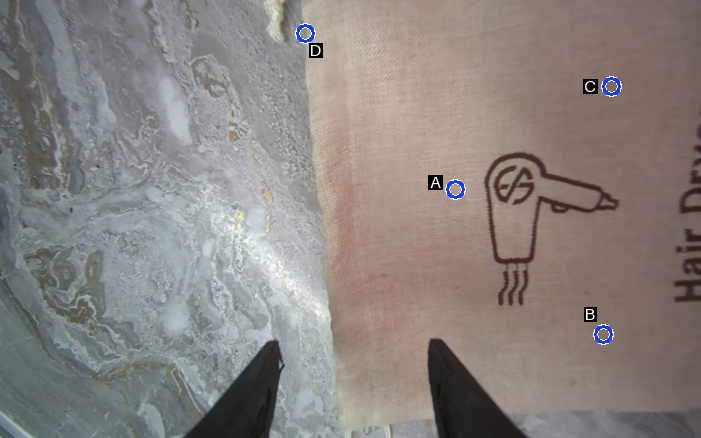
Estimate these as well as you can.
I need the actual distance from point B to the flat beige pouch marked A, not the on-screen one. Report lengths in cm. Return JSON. {"value_cm": 11.0}
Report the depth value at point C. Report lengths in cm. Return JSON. {"value_cm": 11.5}
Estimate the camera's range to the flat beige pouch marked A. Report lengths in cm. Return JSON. {"value_cm": 12.6}
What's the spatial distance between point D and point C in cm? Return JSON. {"value_cm": 14.8}
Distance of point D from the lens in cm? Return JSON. {"value_cm": 12.1}
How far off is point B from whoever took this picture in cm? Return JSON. {"value_cm": 13.2}
